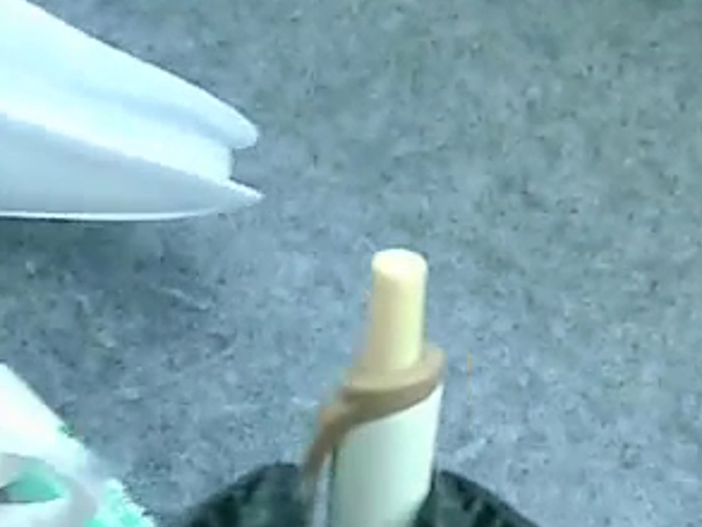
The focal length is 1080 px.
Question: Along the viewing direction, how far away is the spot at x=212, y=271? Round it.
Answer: 0.28 m

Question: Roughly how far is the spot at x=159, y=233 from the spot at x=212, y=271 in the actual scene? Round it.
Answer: 0.02 m

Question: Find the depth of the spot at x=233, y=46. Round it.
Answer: 0.30 m

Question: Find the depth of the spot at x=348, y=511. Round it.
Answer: 0.12 m

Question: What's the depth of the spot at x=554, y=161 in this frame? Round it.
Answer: 0.29 m

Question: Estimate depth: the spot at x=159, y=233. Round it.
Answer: 0.29 m

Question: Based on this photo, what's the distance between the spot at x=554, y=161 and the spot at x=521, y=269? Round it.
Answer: 0.03 m

